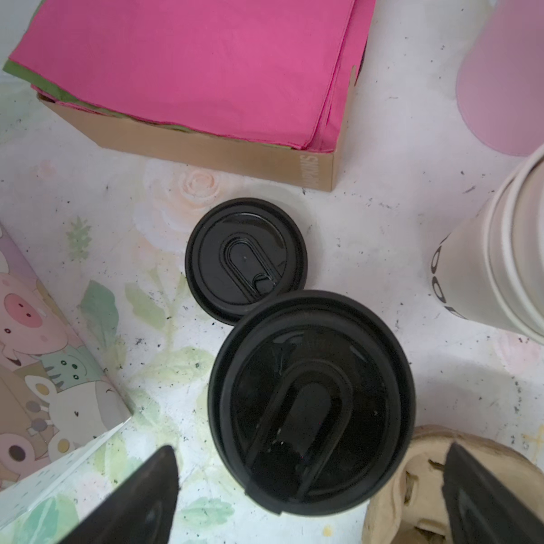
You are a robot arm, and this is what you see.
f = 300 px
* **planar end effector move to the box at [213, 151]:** left: 7.4 centimetres / up: 6.9 centimetres
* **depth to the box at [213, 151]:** 22.6 centimetres
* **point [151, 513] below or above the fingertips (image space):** below
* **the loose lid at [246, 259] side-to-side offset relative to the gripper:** left: 4.7 centimetres
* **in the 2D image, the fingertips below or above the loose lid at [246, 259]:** below
